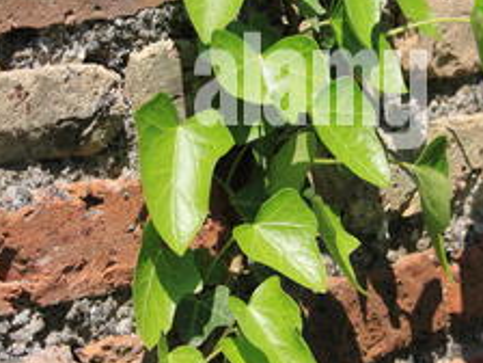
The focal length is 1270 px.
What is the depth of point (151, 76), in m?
1.217
